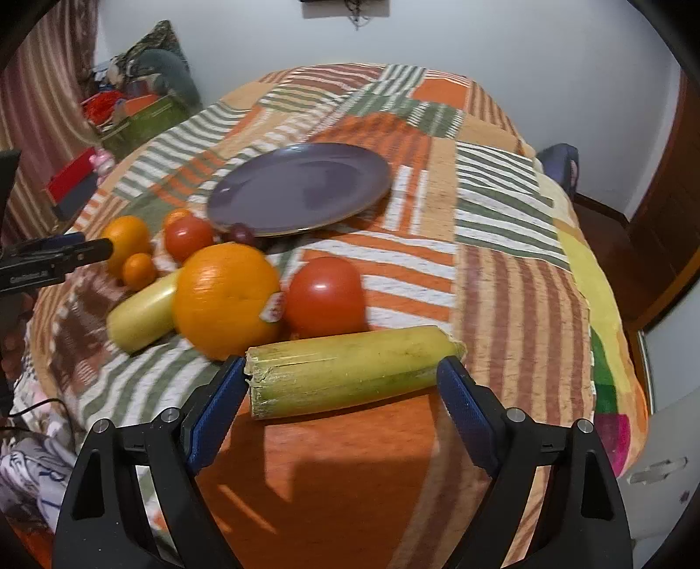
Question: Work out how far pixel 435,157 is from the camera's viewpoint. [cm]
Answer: 29.4 cm.

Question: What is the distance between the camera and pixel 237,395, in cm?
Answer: 9.6 cm.

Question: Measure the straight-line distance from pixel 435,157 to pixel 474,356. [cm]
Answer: 25.1 cm.

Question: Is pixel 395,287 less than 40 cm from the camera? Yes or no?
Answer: Yes.

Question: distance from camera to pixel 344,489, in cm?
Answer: 10.2 cm.

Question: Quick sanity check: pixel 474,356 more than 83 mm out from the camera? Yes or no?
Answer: Yes.

